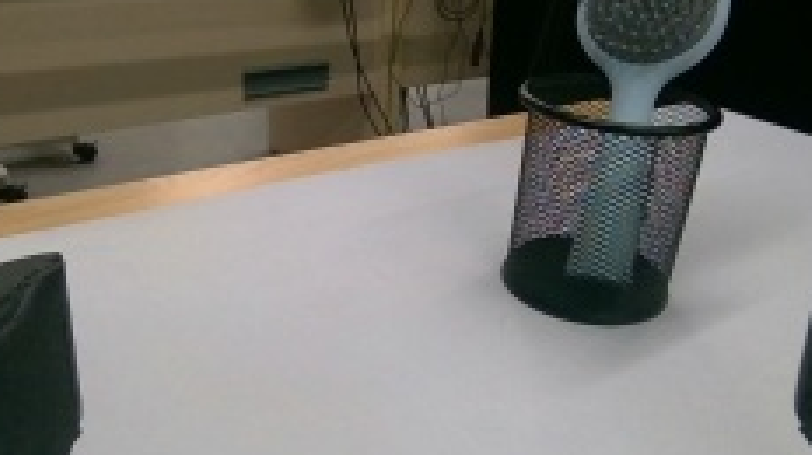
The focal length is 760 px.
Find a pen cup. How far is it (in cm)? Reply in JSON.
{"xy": [607, 173], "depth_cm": 32.4}
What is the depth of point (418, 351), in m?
0.331
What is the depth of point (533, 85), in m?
0.368
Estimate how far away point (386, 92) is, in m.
1.782
